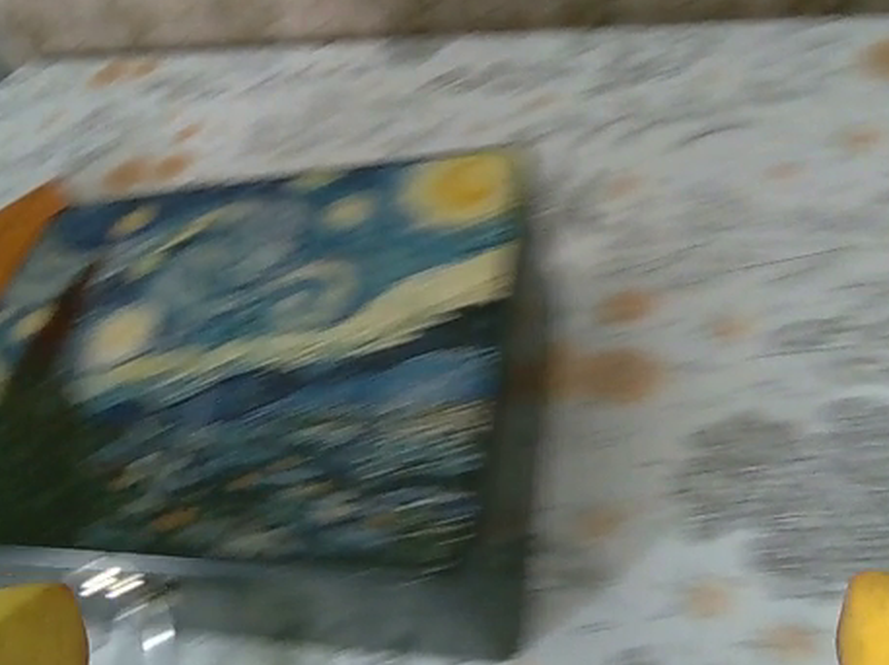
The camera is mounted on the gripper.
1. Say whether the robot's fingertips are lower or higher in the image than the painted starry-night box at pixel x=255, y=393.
lower
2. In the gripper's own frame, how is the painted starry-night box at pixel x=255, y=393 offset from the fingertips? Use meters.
left: 0.067m, down: 0.059m, forward: 0.156m
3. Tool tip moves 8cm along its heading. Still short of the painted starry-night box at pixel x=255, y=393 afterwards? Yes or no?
yes
